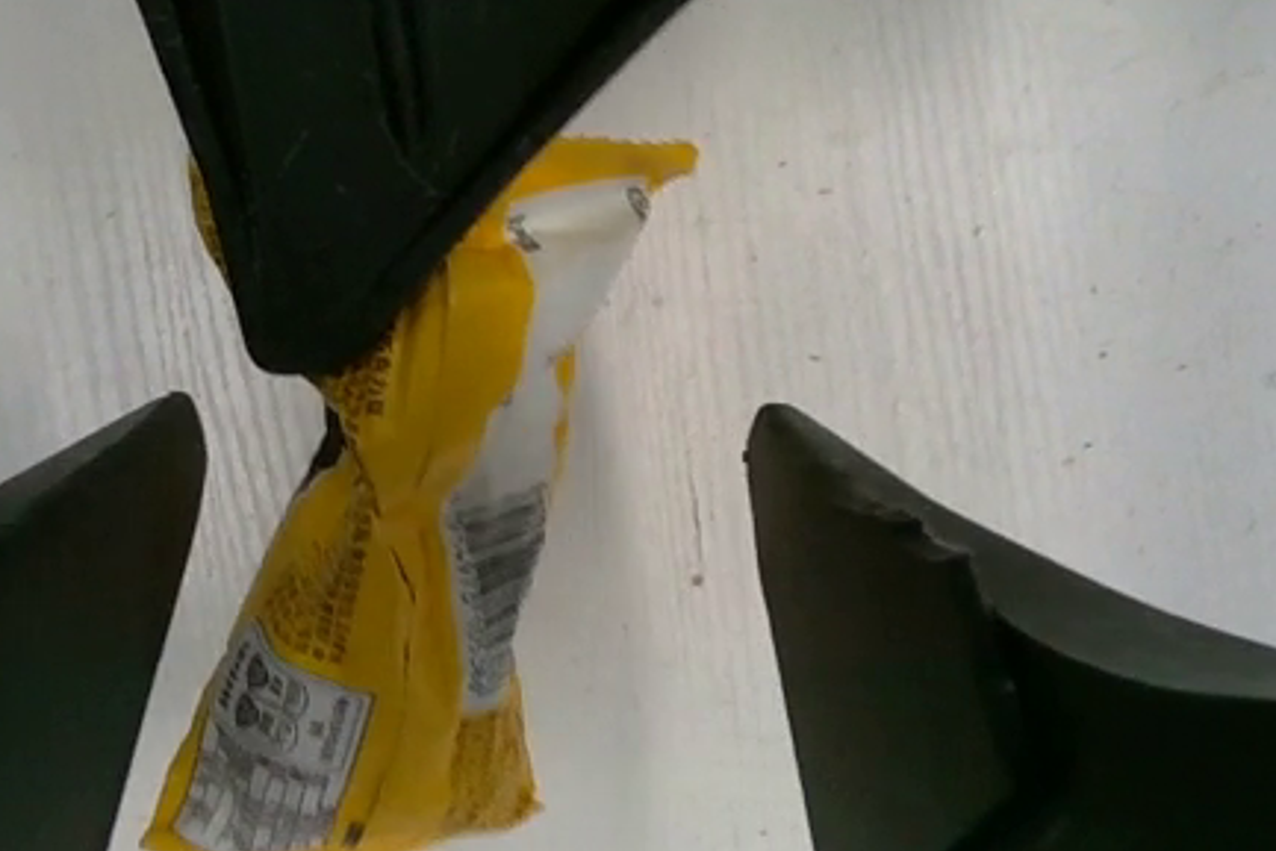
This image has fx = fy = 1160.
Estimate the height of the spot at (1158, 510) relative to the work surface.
~0.0 centimeters
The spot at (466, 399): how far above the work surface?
~9.5 centimeters
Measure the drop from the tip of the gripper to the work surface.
~8.9 centimeters
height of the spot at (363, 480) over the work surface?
~9.0 centimeters
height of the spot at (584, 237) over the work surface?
~9.3 centimeters
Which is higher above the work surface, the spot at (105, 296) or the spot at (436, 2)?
The spot at (436, 2)
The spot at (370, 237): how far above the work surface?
~11.0 centimeters
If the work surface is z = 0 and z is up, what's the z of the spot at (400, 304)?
~10.4 centimeters
